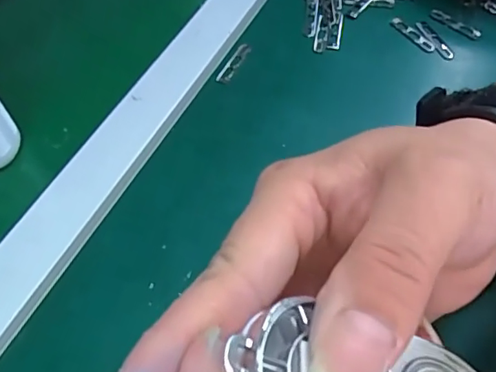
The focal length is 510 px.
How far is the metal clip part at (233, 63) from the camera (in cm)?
39.9
